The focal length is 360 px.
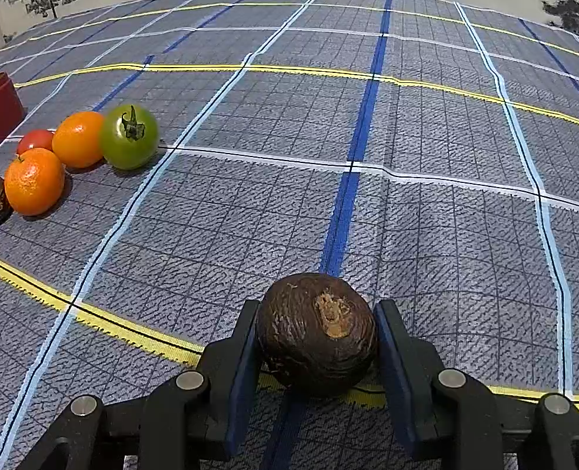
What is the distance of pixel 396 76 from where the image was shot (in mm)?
246

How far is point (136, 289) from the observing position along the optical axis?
0.462 ft

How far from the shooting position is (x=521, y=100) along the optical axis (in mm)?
223

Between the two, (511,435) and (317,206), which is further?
(317,206)

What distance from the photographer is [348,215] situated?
15.8cm

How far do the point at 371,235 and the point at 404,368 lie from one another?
0.08m

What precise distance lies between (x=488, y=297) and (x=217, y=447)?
11.2 centimetres

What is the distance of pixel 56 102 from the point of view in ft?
0.90

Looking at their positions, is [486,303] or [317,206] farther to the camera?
[317,206]

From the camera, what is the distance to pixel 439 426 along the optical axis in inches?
2.53

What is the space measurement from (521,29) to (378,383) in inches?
19.68

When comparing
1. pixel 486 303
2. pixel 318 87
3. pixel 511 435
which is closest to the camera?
pixel 511 435

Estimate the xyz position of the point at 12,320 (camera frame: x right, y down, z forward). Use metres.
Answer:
(-0.132, 0.042, 0.131)

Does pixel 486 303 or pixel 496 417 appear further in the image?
pixel 486 303

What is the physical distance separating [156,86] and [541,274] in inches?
11.39

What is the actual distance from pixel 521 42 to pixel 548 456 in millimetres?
442

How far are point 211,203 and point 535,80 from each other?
295 mm

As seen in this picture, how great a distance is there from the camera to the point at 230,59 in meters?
0.28

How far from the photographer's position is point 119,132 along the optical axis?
170 mm

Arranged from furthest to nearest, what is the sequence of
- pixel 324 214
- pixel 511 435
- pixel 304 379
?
1. pixel 324 214
2. pixel 304 379
3. pixel 511 435

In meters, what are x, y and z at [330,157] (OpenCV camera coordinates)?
(0.021, -0.040, 0.185)

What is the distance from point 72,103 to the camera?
0.27 m

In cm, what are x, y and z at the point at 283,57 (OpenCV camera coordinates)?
(-0.7, -14.8, 27.6)
